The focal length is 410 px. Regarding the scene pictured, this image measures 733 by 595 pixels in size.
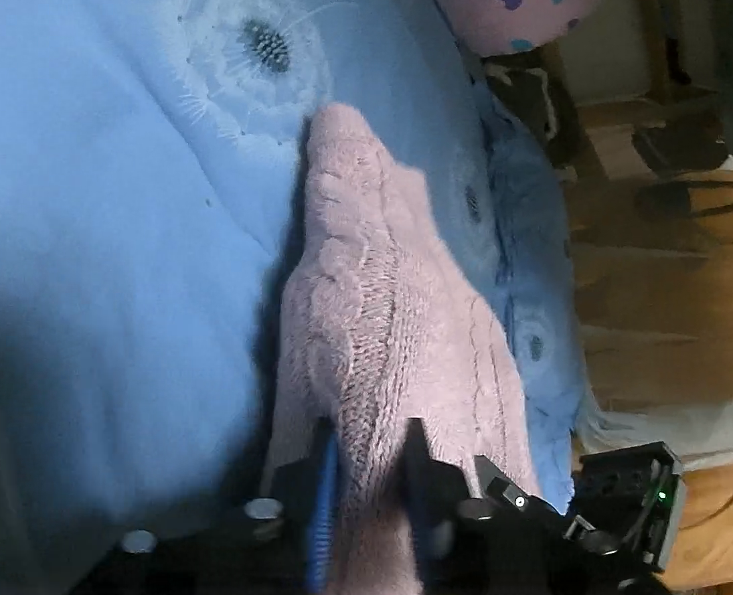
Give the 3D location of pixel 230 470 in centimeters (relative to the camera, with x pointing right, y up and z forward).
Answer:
(-4.5, -5.7, 12.2)

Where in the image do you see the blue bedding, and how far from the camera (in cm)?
[35,209], 7.9 cm

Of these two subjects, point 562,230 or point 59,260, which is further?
point 562,230

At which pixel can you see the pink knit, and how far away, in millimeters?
[370,291], 137 millimeters

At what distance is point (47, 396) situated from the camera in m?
0.076

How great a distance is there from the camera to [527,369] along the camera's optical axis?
1.913 ft

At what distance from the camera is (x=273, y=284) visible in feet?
0.524

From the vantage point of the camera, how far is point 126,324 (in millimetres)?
101

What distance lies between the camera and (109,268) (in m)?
0.099

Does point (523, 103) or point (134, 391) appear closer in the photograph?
point (134, 391)

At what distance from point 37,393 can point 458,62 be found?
0.816 metres

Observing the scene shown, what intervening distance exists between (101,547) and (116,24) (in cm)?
17.0

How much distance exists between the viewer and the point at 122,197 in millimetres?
106

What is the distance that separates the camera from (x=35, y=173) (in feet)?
0.260

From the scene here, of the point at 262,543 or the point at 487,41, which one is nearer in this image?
the point at 262,543

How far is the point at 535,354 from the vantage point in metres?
0.593

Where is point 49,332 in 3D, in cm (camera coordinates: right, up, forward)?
(-7.9, -0.7, 8.0)

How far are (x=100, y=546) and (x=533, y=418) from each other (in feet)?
2.241

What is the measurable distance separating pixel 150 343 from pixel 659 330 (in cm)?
99.6
